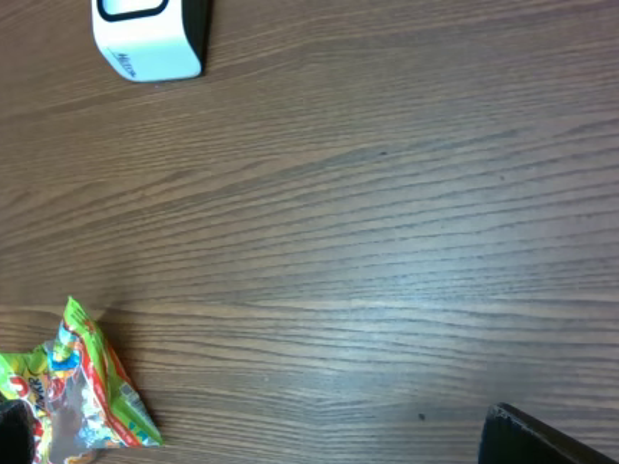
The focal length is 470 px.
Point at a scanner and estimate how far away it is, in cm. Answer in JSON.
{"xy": [150, 35], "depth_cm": 38.8}
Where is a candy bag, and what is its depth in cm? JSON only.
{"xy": [78, 395], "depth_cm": 36.9}
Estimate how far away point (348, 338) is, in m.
0.347
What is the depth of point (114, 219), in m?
0.440
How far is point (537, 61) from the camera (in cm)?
33.4
